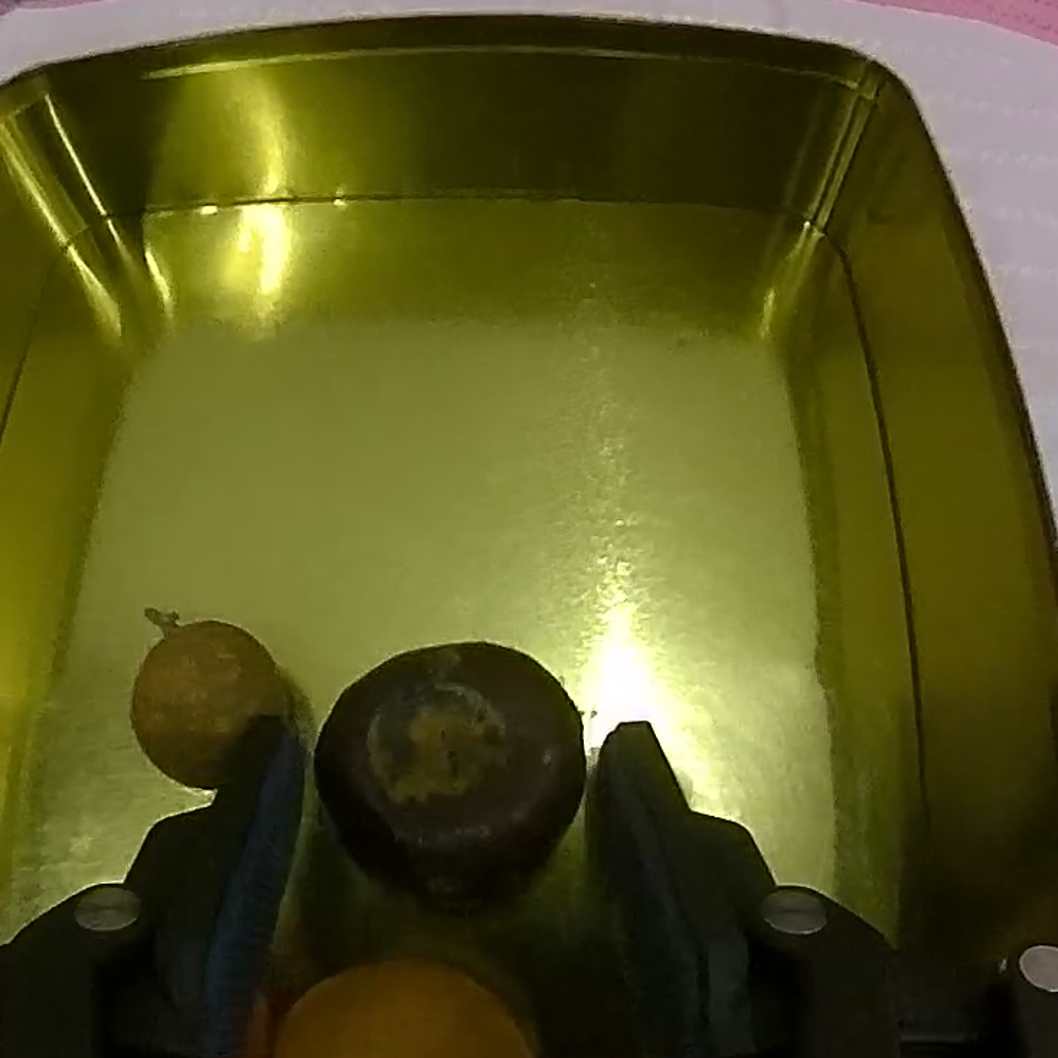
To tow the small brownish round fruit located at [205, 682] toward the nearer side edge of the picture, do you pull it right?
no

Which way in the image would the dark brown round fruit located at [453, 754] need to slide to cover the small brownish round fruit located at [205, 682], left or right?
left

